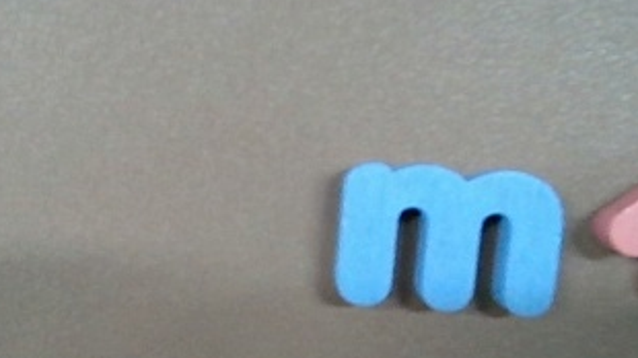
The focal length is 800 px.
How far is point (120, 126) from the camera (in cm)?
13.7
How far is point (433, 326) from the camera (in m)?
0.140
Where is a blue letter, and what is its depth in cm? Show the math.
Location: (453, 206)
Opposite edges: (340, 231), (560, 245)
Apparent span = √((560 − 340)² + (245 − 231)²) = 220 px
Physical span ≈ 3.6 cm
Distance from the camera = focal length × physical span ÷ apparent span = 800 × 3.6 ÷ 220 = 13.1 cm
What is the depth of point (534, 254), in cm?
13.0
